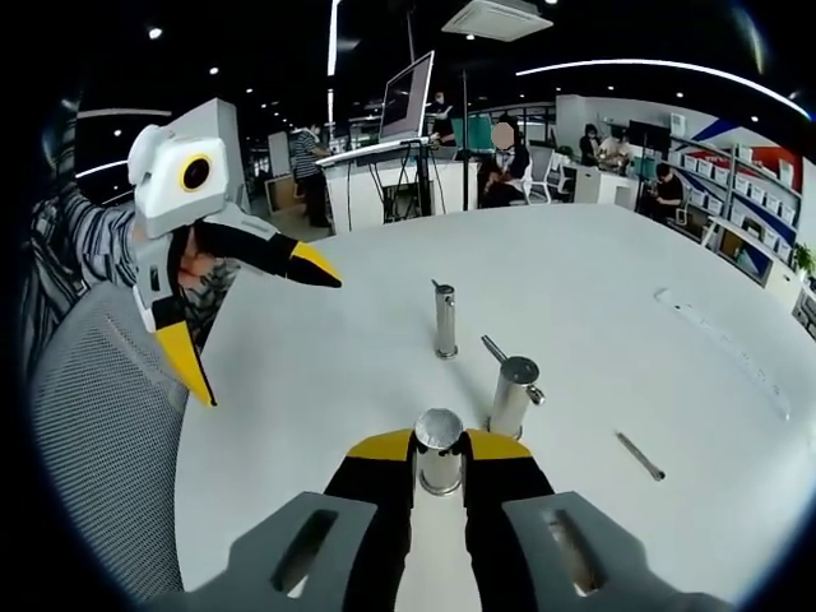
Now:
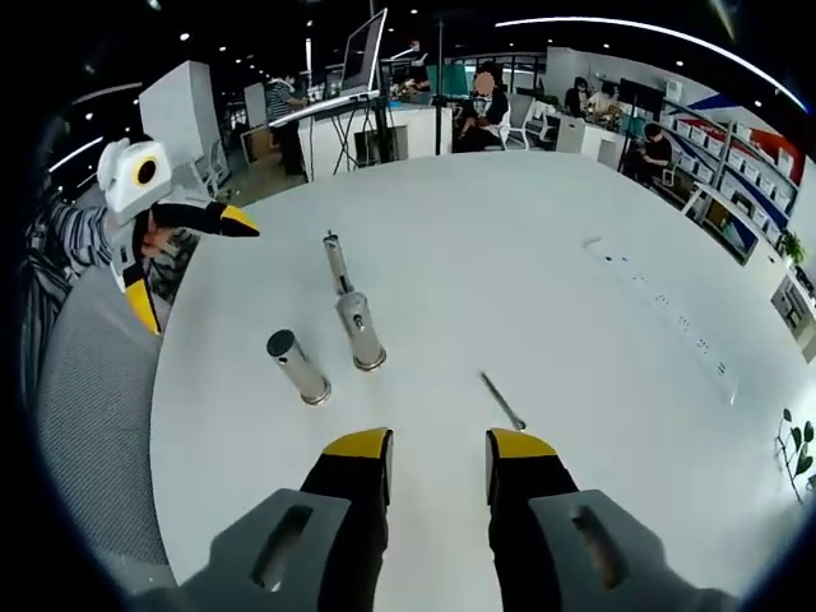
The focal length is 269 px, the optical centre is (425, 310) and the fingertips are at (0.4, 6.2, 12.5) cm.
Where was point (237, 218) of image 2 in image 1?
[312, 260]
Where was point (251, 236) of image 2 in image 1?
[327, 286]
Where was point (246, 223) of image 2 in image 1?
[323, 268]
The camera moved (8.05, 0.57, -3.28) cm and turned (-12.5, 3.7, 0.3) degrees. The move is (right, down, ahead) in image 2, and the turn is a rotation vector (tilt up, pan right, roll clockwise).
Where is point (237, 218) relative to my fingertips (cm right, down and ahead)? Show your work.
In image 1: (312, 260)
Lens distortion: too large to triangulate
Estimated depth ≈ 20.1 cm
Right of the camera ≈ -18.1 cm
Down from the camera ≈ -8.9 cm
Offset = (right, down, depth) - fingertips = (-18.1, -8.9, 20.1) - (0.4, 6.2, 12.5) = (-18.5, -15.1, 7.6) cm
Would closing now pinch that exact spot? no
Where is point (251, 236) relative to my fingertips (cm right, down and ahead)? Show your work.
In image 1: (327, 286)
Lens distortion: too large to triangulate
Estimated depth ≈ 21.7 cm
Right of the camera ≈ -17.1 cm
Down from the camera ≈ -7.3 cm
Offset = (right, down, depth) - fingertips = (-17.1, -7.3, 21.7) - (0.4, 6.2, 12.5) = (-17.5, -13.5, 9.2) cm
Would closing now pinch that exact spot? no
